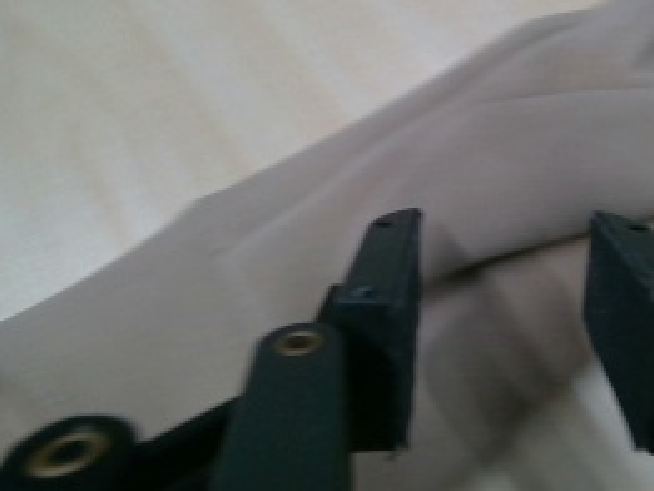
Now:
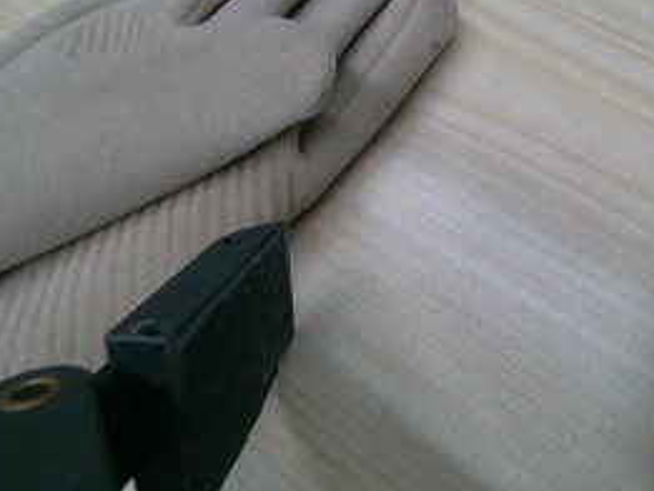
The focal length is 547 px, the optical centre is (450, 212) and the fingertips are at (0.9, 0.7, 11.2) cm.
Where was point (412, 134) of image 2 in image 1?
out of view
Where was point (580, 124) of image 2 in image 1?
out of view
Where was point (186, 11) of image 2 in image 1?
[638, 56]
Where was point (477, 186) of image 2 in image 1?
out of view
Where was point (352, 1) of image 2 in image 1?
out of view
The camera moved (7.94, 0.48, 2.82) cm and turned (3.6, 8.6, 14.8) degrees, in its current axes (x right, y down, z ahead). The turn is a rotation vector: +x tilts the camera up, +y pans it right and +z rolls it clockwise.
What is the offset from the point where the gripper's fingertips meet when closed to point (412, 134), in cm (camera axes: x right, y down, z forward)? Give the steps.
Same point in image 1: out of view, so can't triangulate
Depth ≈ 13.0 cm
Right of the camera = (x - centre x) · depth / focal length = (412 - 450) · 13.0 / 547 = -0.9 cm
Down from the camera = (y - centre y) · depth / focal length = (134 - 212) · 13.0 / 547 = -1.9 cm
Offset = (right, down, depth) - fingertips = (-0.9, -1.9, 13.0) - (0.9, 0.7, 11.2) = (-1.8, -2.6, 1.8) cm
Would the fingertips close on that exact spot? no
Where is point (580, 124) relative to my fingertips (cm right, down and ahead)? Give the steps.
Same point in image 1: out of view, so can't triangulate
Depth ≈ 13.1 cm
Right of the camera = (x - centre x) · depth / focal length = (580 - 450) · 13.1 / 547 = 3.1 cm
Down from the camera = (y - centre y) · depth / focal length = (124 - 212) · 13.1 / 547 = -2.1 cm
Offset = (right, down, depth) - fingertips = (3.1, -2.1, 13.1) - (0.9, 0.7, 11.2) = (2.2, -2.8, 1.9) cm
Would the fingertips close on that exact spot? no
